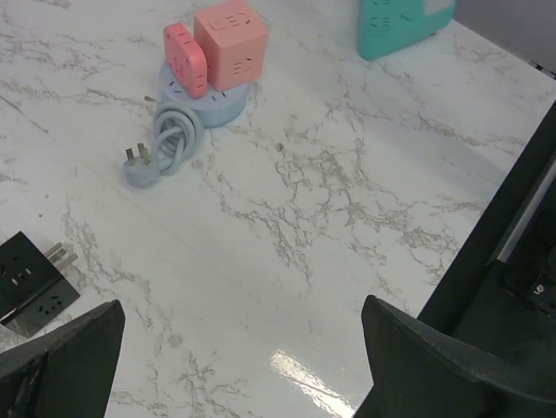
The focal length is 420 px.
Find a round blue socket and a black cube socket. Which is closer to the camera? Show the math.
Round blue socket: pixel (217, 109), depth ≈ 45.9 cm
Black cube socket: pixel (18, 282), depth ≈ 33.5 cm
Compare the depths: 33.5 < 45.9
Closer: black cube socket
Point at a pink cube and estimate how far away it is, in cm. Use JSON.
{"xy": [232, 34], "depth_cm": 42.0}
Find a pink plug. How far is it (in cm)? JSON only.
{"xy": [184, 53], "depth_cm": 41.2}
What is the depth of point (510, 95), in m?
0.549
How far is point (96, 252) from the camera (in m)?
0.412
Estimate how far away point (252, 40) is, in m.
0.425
